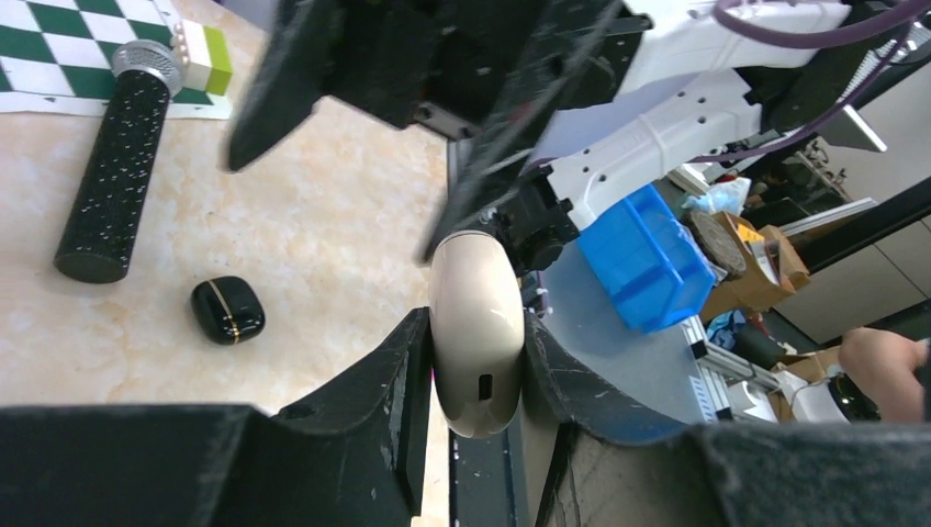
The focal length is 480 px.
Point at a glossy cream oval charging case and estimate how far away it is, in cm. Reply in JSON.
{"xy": [477, 306], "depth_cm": 10.8}
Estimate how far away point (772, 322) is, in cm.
407.5
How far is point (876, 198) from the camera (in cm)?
398.6
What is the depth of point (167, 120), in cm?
43.1
